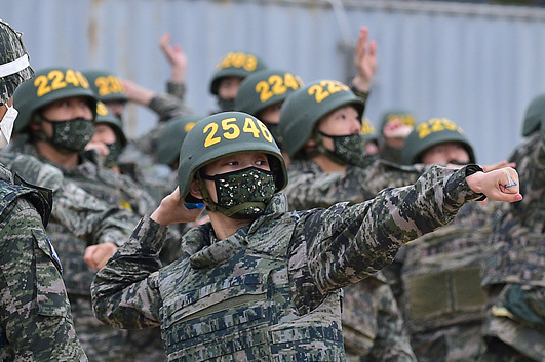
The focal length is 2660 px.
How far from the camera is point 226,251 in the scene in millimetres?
8385

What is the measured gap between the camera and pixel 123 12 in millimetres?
21394

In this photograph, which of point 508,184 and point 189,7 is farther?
point 189,7

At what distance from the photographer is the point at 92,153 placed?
13.4m

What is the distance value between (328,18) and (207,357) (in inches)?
604

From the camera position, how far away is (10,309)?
7.54m

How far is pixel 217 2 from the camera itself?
22216mm

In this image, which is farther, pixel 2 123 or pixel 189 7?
pixel 189 7

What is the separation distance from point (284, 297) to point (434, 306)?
663cm

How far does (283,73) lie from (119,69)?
291 inches

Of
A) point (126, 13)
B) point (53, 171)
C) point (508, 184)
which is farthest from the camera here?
point (126, 13)

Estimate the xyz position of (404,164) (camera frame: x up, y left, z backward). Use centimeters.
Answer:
(9, -75, -1497)

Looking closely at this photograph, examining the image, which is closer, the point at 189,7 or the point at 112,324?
the point at 112,324

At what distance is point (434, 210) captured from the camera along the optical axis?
7.28 meters

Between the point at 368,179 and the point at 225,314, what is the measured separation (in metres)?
4.57

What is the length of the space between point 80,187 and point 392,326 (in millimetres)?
1693

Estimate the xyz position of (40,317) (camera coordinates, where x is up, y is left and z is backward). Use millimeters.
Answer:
(-387, 657, -7541)

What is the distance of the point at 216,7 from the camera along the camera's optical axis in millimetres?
22216

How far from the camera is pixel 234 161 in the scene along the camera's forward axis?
856 cm

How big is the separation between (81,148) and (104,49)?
28.4ft

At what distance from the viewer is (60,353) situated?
24.7 feet

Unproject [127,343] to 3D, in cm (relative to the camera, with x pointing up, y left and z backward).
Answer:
(-83, 75, -1370)

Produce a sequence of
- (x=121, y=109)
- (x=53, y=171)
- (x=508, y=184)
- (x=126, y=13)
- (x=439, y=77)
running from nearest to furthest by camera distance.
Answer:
(x=508, y=184), (x=53, y=171), (x=121, y=109), (x=126, y=13), (x=439, y=77)
